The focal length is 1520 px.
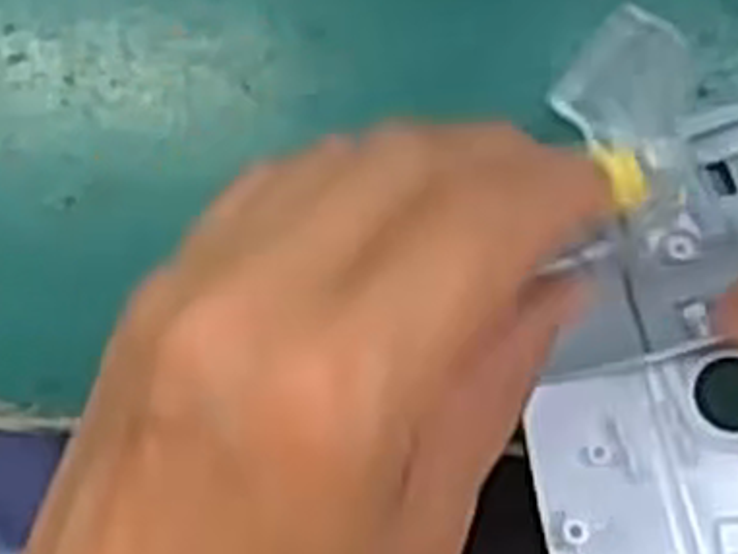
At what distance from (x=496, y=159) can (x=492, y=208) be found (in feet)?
0.039

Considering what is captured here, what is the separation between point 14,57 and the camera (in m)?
0.341

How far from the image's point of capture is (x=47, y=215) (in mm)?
340

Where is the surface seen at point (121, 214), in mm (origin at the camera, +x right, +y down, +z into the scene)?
(-56, -14, 341)

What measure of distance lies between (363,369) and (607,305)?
0.336 ft

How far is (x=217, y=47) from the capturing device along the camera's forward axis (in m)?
0.339

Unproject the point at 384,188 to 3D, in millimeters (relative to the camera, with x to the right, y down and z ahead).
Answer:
(2, -15, 254)

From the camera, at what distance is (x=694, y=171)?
12.82 inches

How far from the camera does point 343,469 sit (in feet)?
0.776

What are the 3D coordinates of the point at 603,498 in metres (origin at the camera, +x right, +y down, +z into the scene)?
(0.047, 0.045, 0.322)

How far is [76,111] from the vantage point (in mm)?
340

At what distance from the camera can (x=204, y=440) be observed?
239mm

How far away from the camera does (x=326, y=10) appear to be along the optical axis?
34.0 centimetres

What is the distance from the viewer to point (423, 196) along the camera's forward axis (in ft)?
0.833
